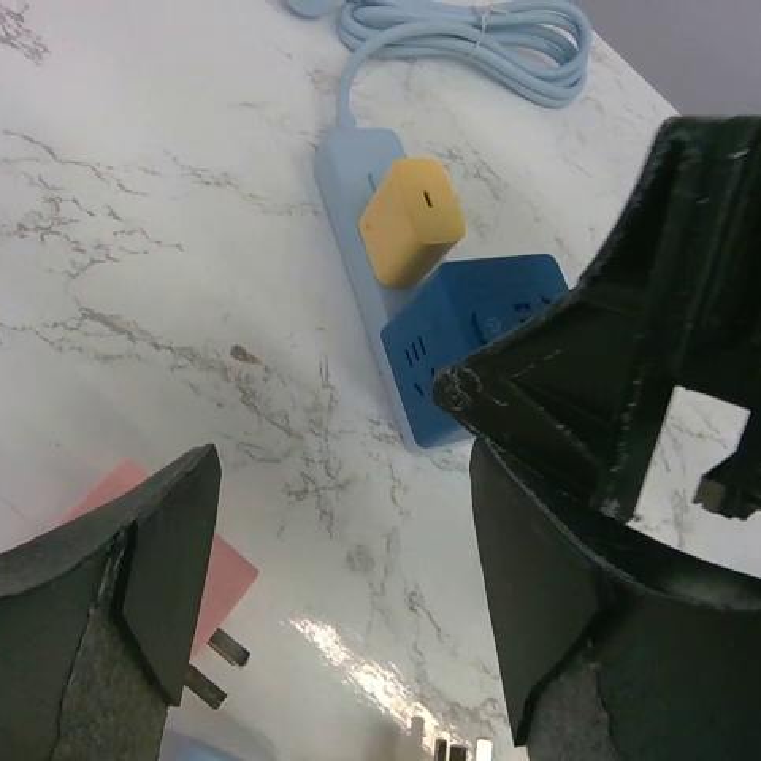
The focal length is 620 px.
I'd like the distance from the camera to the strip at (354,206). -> Maybe 318 mm.
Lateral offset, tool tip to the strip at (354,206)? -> 4 mm right to line up with the strip at (354,206).
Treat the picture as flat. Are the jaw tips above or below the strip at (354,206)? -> In the picture, the jaw tips are below the strip at (354,206).
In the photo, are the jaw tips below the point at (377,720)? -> No.
